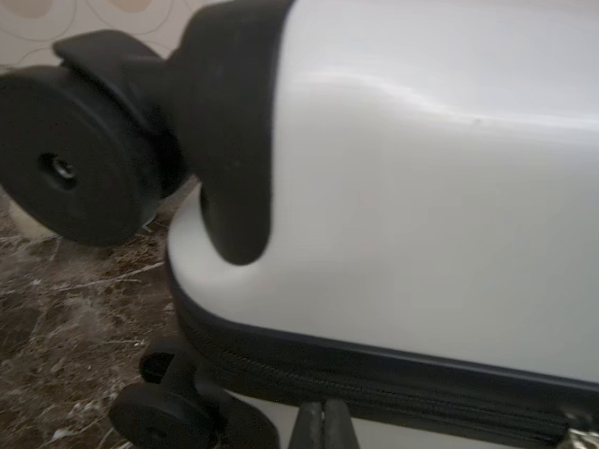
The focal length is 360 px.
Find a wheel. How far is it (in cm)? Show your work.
Location: (164, 423)
Opposite edges: (114, 400), (212, 443)
Apparent span = √((212 − 114)² + (443 − 400)²) = 107 px
Real span ≈ 5.7 cm
Distance = focal length × real span / apparent span = 360 × 5.7 / 107 = 19.2 cm
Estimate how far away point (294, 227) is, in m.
0.097
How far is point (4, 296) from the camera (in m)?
0.321
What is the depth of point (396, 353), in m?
0.114
